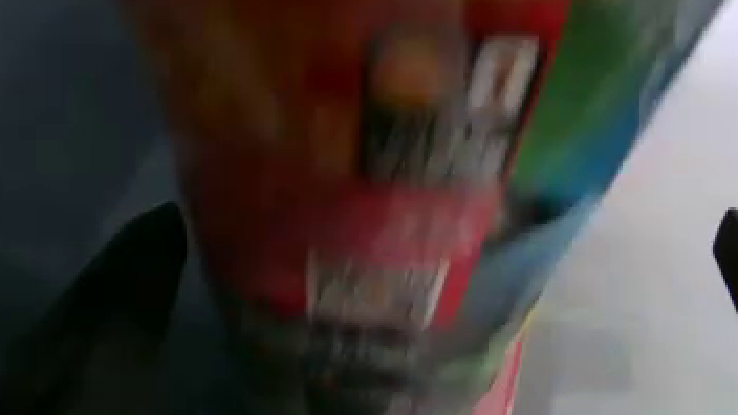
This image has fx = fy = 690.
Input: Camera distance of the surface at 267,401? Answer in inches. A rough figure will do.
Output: About 6 inches.
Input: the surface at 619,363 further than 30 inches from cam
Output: yes
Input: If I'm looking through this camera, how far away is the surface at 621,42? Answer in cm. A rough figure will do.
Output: It's about 7 centimeters away.
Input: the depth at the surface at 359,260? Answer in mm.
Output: Roughly 91 millimeters from the viewpoint.
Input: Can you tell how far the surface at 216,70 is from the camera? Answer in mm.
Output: I'd say 73 millimeters.
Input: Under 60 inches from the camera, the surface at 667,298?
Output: yes
